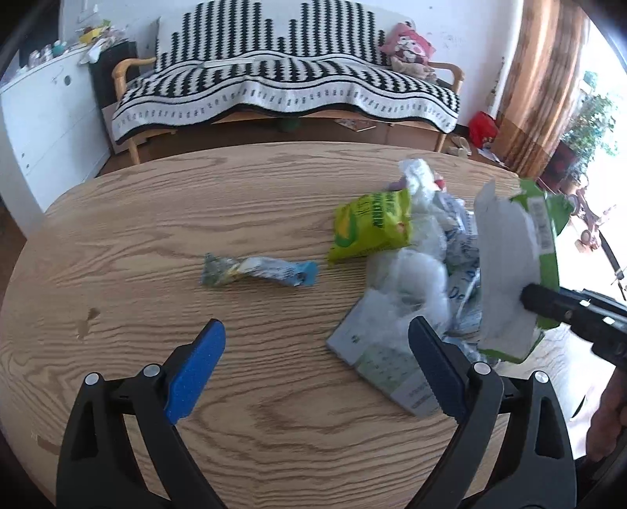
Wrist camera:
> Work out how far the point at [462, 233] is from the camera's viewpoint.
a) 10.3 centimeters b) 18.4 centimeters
b) 18.4 centimeters
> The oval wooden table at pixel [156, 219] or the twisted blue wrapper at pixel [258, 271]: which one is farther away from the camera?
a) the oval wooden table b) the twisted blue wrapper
a) the oval wooden table
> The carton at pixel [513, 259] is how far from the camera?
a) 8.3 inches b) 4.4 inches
b) 4.4 inches
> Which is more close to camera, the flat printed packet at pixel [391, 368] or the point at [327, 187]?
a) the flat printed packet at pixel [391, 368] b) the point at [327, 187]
a) the flat printed packet at pixel [391, 368]
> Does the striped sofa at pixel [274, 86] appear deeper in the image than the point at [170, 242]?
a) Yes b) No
a) Yes
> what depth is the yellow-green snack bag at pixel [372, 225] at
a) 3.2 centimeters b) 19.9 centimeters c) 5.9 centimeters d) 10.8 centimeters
b) 19.9 centimeters
